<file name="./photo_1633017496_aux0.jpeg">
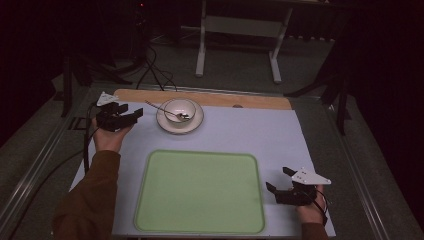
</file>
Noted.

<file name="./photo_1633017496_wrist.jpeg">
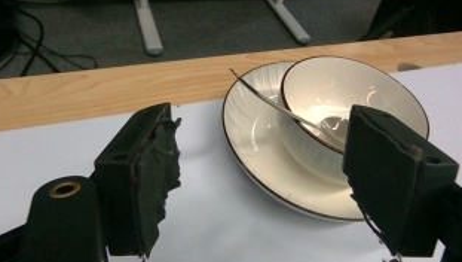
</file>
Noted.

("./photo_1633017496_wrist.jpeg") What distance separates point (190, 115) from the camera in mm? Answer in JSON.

{"result_mm": 311}

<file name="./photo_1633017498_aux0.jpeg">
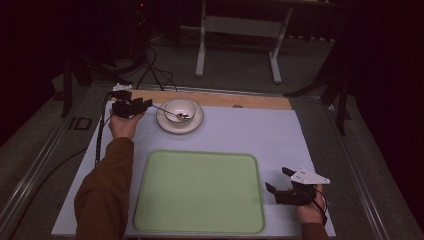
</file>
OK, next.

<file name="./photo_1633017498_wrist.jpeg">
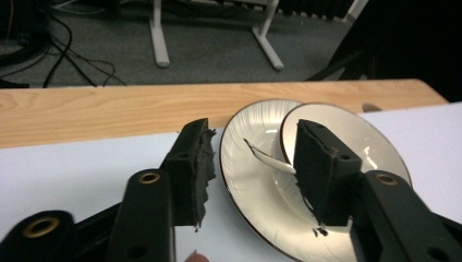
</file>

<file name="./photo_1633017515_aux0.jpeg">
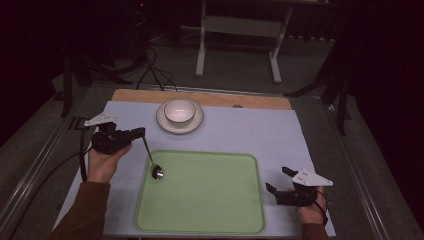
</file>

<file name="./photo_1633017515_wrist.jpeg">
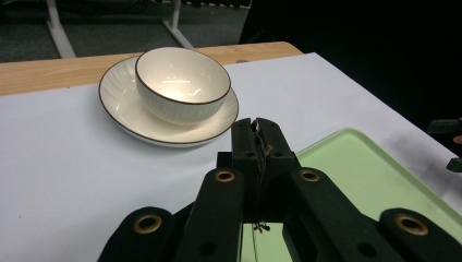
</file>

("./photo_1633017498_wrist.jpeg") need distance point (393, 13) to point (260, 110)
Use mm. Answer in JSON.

{"result_mm": 1284}

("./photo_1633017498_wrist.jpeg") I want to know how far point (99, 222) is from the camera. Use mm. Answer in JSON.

{"result_mm": 64}

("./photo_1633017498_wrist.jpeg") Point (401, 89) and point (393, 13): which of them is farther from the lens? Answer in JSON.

{"result": "point (393, 13)"}

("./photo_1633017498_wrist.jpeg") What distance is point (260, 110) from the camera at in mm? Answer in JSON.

{"result_mm": 266}

